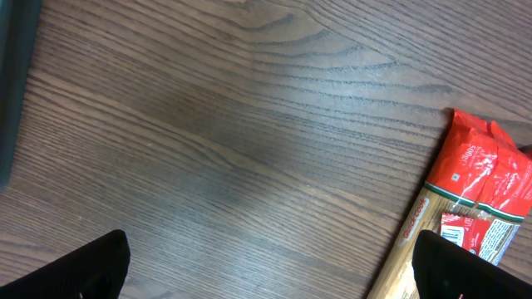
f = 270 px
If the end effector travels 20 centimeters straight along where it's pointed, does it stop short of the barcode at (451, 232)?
Nope.
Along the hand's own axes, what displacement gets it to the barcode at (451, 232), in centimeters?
Right by 14.8 centimeters, down by 8.0 centimeters, forward by 9.3 centimeters.
